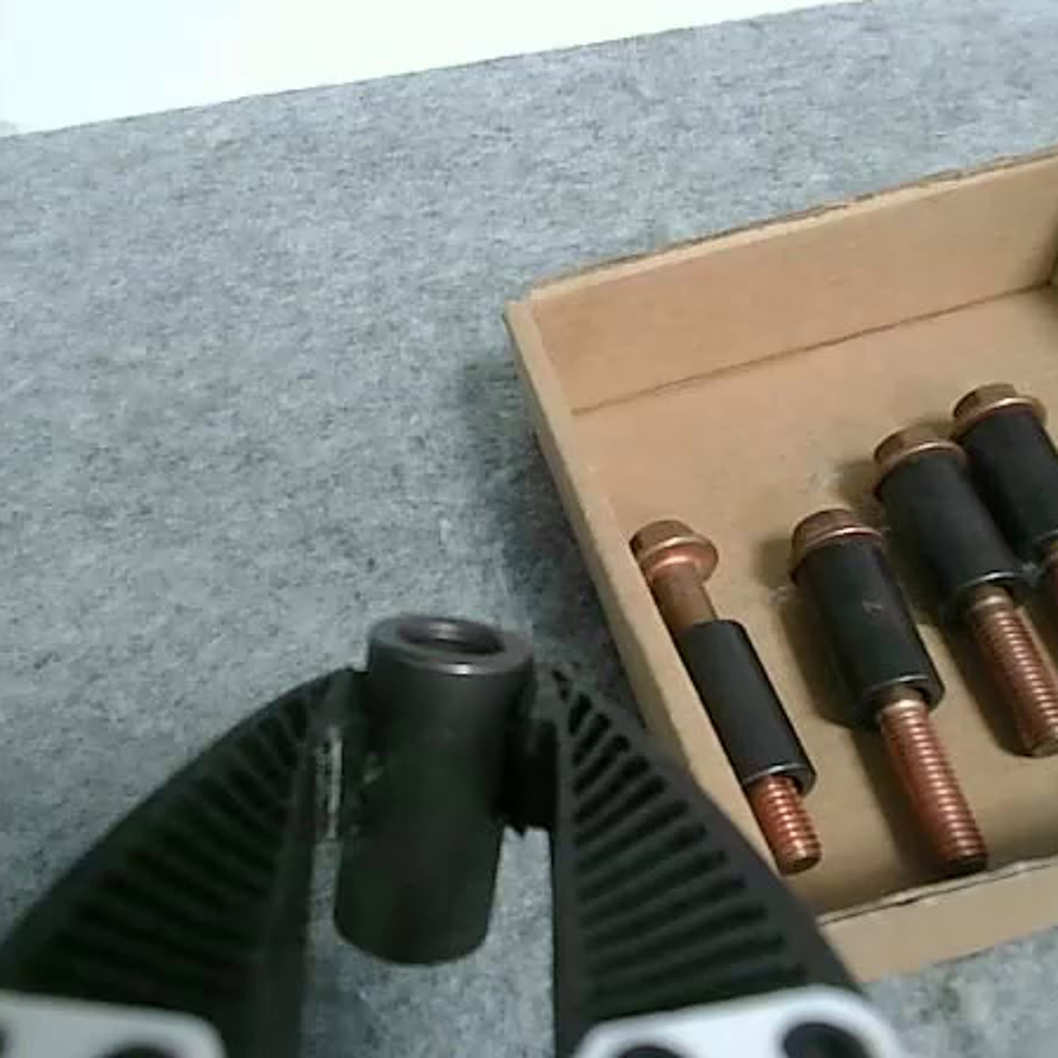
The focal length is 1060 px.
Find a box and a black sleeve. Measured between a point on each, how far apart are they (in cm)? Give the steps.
Box: at (821, 316), depth ≈ 26.7 cm
Black sleeve: at (427, 809), depth ≈ 11.9 cm
Gap across the image ≈ 12.0 cm
Depth gap = 26.7 − 11.9 = 14.8 cm
Straight-line distance = √(gap across the image² + depth gap²) = √(12.0² + 14.8²) = 19.1 cm
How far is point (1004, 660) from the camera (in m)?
0.197
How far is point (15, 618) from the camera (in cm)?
25.1
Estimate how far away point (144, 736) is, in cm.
22.3
